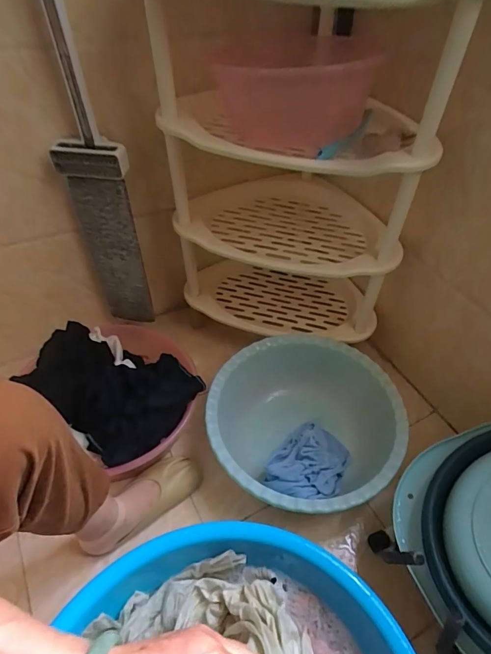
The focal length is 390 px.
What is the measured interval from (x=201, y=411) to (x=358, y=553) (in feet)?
1.395

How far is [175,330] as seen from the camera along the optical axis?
1.030 m

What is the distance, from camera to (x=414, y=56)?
741 mm

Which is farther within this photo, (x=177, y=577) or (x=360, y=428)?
(x=360, y=428)

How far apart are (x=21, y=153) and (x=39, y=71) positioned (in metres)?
0.131

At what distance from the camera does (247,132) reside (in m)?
0.761

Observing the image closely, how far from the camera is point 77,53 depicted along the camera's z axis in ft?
2.146

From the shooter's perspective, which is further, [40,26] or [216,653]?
[40,26]

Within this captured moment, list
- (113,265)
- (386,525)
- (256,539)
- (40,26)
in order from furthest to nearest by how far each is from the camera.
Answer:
(113,265), (386,525), (40,26), (256,539)

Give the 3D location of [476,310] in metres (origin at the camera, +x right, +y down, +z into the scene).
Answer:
(0.449, -0.028, 0.739)

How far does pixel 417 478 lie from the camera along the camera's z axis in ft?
1.985

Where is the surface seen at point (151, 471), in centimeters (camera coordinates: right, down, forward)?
(-18.0, 28.2, 73.7)

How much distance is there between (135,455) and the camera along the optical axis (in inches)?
25.65

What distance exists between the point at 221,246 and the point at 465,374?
56.9 cm

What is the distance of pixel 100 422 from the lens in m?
0.666

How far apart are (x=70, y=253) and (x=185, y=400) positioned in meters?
0.409

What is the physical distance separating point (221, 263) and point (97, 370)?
46.1 cm

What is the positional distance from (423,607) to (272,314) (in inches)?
26.29

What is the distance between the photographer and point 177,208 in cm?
79.3

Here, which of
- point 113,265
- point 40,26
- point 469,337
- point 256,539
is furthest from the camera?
point 113,265

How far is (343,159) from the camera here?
0.637 metres

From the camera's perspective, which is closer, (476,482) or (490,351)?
(476,482)

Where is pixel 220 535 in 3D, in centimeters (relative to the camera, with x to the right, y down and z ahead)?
(-3.5, 30.2, 53.3)
